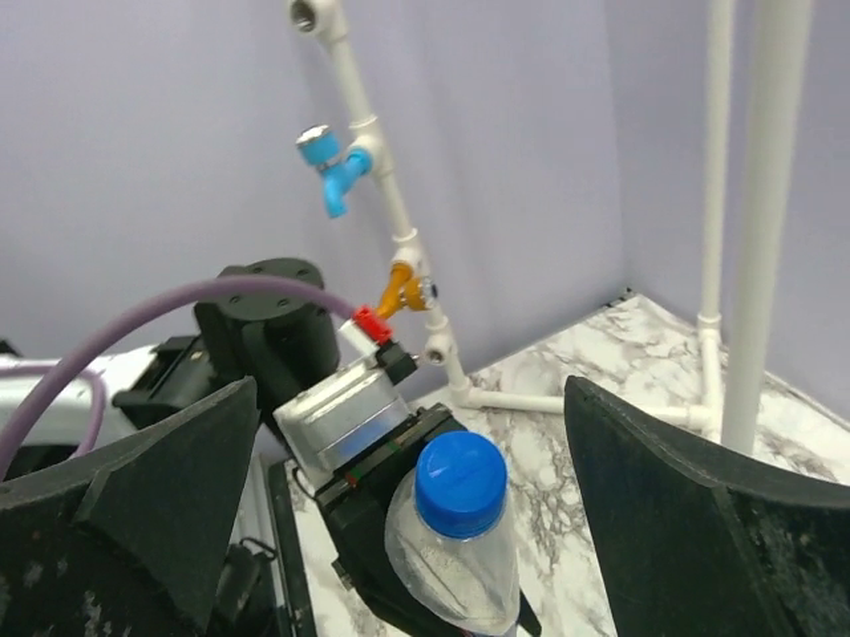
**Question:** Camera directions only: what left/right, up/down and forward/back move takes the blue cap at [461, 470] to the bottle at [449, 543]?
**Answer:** Left: 0.3cm; down: 2.9cm; forward: 1.4cm

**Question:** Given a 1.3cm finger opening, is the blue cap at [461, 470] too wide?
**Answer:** Yes

